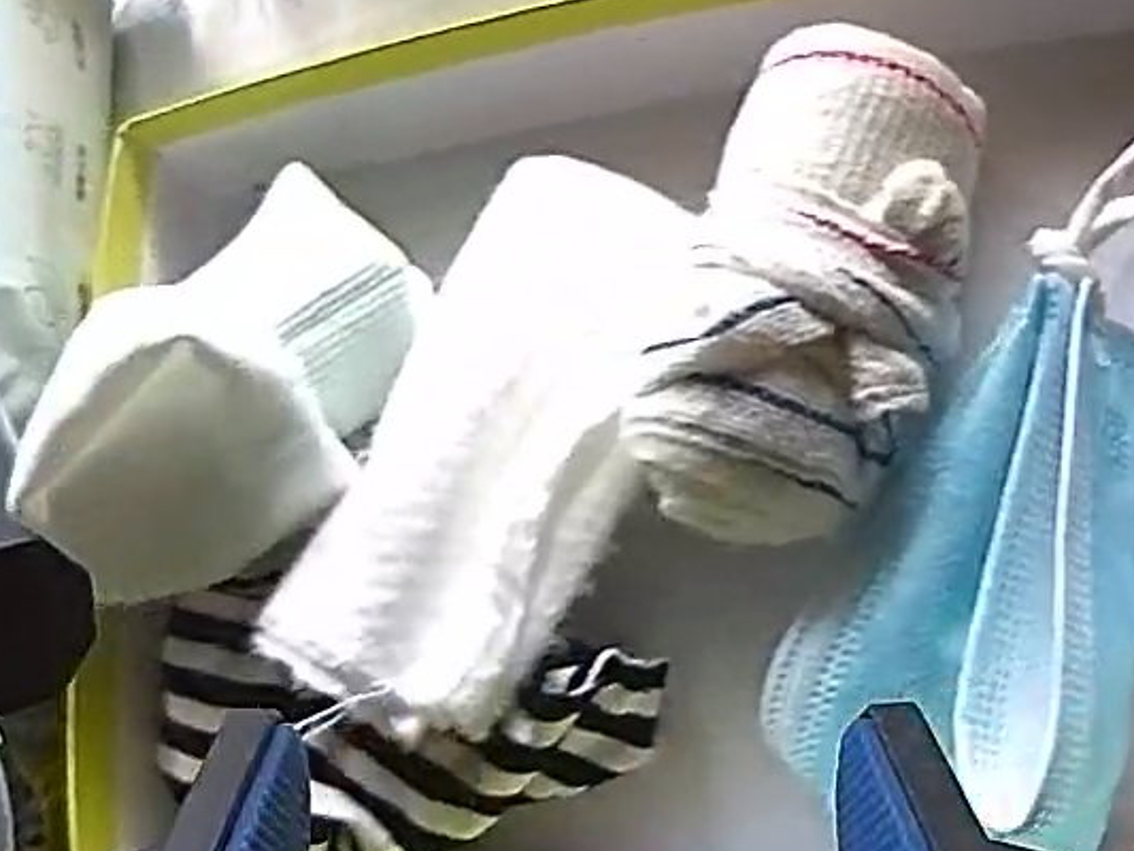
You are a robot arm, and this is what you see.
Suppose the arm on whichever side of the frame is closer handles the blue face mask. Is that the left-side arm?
No.
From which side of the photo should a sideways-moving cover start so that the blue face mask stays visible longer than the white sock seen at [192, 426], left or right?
Left.
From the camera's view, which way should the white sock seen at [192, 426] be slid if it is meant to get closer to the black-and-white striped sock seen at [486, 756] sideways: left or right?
Right.
